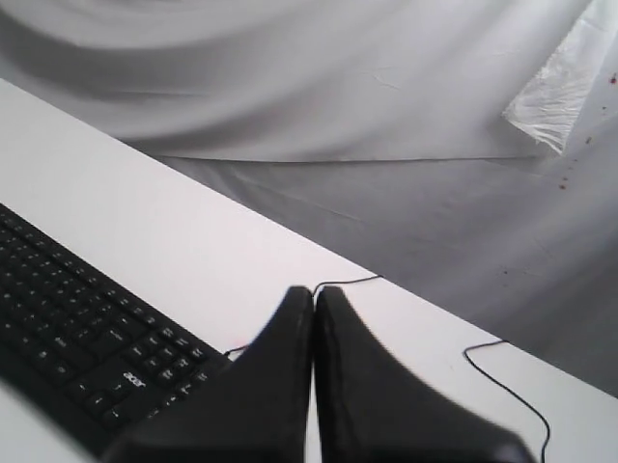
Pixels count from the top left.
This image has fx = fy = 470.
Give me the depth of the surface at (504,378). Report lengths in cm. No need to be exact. Around 58 cm.
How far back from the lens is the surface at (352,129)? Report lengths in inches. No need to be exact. Around 46 in.
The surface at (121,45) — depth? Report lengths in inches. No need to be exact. Around 54 in.
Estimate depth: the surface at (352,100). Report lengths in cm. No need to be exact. Around 116 cm.
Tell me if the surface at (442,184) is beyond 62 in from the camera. No.
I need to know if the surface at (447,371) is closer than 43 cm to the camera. No.
